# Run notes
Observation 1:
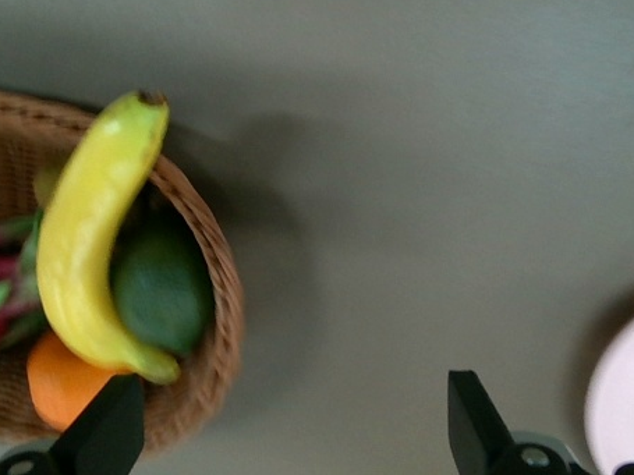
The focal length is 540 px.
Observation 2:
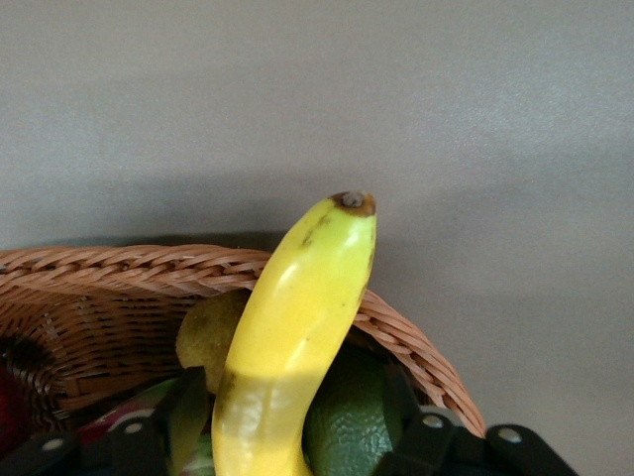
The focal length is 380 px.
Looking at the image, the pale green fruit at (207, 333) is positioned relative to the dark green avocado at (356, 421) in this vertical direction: up.
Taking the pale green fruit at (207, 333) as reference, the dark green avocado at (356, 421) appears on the right side in the photo.
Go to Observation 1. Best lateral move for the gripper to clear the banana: right.
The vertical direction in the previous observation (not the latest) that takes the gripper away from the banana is down.
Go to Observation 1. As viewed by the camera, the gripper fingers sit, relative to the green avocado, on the right.
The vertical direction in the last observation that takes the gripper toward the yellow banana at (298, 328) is up.
